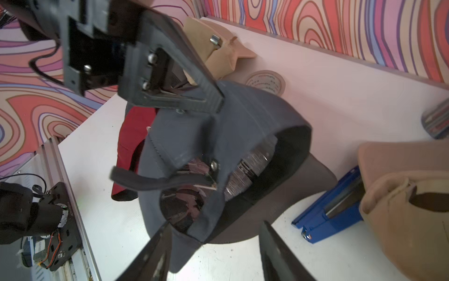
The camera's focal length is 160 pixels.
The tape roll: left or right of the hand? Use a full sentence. Aligning the TCP with the tape roll requires a shift to the right.
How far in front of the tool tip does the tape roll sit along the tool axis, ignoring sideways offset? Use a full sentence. Measured along the approach axis, the fingertips are short of the tape roll by 355 millimetres.
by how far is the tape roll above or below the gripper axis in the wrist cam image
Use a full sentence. To bring the jaws onto the tape roll vertically in the wrist view, the gripper should travel 37 millimetres up.
